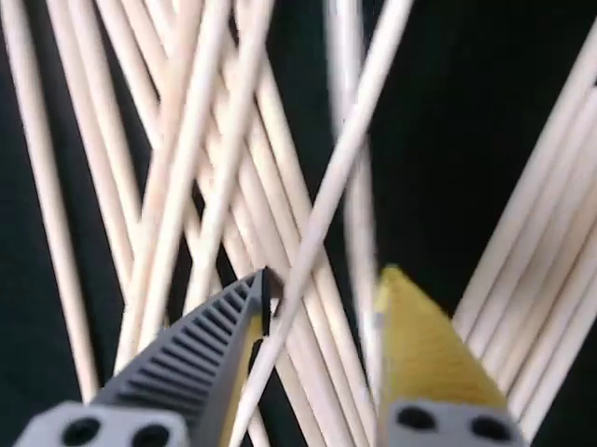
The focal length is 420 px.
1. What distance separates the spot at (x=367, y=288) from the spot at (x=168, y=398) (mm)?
My estimate is 63 millimetres.
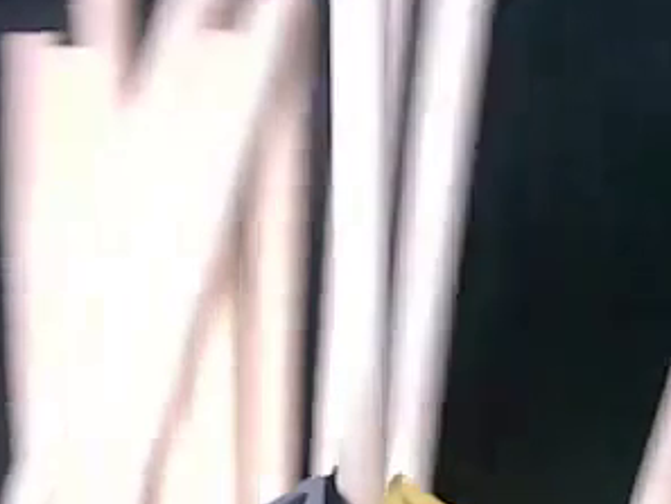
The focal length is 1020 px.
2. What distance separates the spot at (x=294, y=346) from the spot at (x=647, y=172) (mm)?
My estimate is 51 millimetres.
